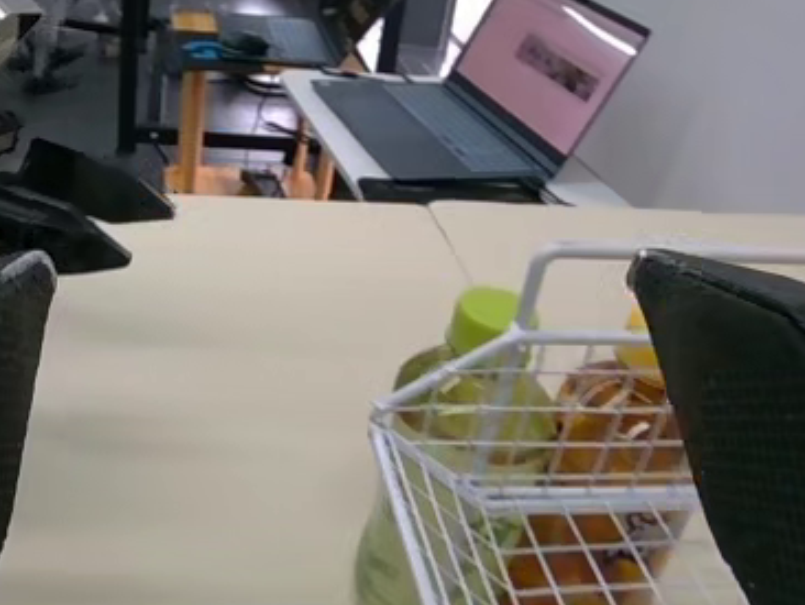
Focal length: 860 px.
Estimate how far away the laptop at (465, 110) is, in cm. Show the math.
Actual span ~ 36.6 cm
Opposite edges: (378, 162), (625, 18)
Span in pixels = sqrt((625 - 378)**2 + (162 - 18)**2) = 286 px
Distance from the camera = focal length * actual span / span in pixels = 860 * 36.6 / 286 = 110.1 cm
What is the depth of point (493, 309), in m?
0.306
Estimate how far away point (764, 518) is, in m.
0.079
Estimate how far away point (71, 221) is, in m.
0.327
